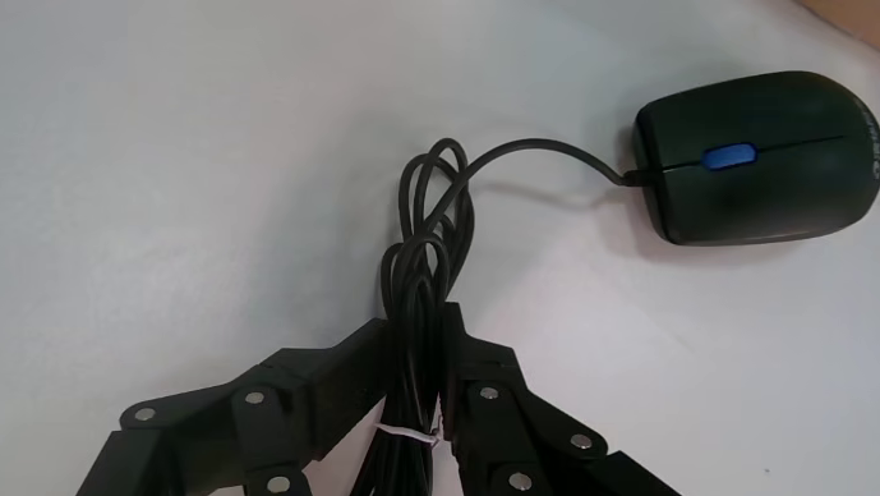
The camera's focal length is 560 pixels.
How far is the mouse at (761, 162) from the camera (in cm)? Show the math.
Actual size ≈ 5.8 cm
Endpoints: (749, 77), (772, 240)
Apparent size = √((772 - 749)² + (240 - 77)²) = 165 px
Distance from the camera = focal length × actual size / apparent size = 560 × 5.8 / 165 = 19.7 cm
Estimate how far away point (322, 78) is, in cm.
18.8
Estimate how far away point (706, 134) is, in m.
0.194
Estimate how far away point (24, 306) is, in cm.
16.0
